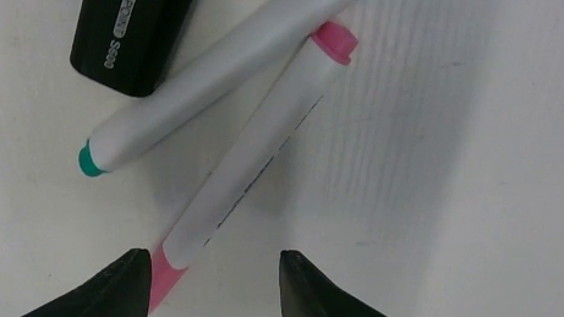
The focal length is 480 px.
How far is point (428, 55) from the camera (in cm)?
13.2
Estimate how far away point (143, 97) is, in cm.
13.6
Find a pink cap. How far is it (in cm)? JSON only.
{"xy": [333, 37], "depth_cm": 12.6}
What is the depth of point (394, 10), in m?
0.13
